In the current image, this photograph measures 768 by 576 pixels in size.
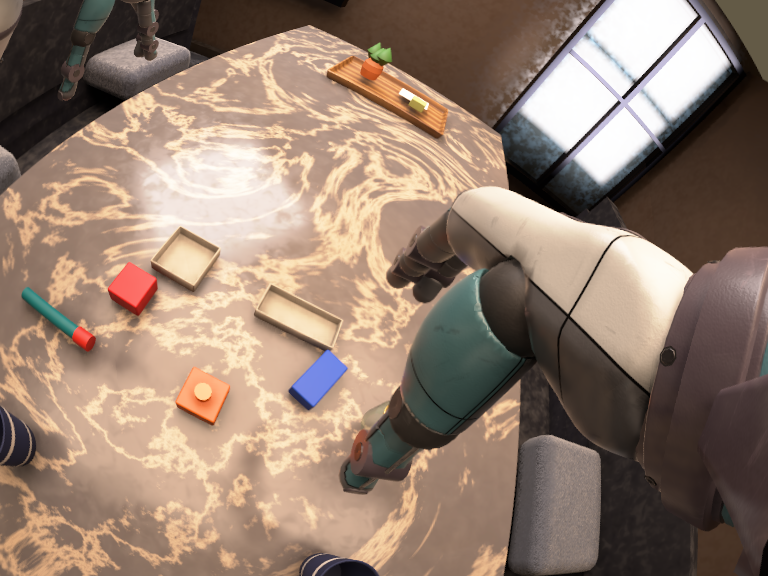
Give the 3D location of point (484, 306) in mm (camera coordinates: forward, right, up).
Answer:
(96, 29, -5)

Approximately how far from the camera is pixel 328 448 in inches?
18.81

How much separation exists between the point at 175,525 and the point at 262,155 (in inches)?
29.46

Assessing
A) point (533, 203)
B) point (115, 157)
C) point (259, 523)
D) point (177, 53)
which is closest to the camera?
point (533, 203)

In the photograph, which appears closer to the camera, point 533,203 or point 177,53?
point 533,203

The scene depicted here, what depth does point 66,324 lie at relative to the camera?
345 millimetres

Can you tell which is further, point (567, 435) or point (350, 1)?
point (350, 1)

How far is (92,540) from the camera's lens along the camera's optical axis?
241 mm

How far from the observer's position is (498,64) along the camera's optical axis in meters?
1.881

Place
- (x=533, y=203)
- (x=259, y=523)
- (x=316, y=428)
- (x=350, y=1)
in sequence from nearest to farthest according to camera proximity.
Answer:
1. (x=533, y=203)
2. (x=259, y=523)
3. (x=316, y=428)
4. (x=350, y=1)

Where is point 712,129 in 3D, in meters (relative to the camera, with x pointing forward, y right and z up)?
(1.478, 2.337, 1.128)

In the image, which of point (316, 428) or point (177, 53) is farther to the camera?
point (177, 53)

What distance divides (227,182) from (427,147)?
0.741 metres

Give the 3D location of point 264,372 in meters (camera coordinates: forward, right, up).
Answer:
(0.495, -0.182, -0.128)

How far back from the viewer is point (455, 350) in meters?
0.099

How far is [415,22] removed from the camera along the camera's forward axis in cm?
179.0

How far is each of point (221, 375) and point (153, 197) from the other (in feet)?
1.219

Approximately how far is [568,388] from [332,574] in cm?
49.2

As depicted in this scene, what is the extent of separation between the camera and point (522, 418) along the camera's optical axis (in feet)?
4.135

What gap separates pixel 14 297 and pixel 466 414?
647 millimetres

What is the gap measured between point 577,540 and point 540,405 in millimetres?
668

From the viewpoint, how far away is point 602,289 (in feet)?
0.221

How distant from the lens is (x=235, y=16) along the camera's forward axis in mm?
1878
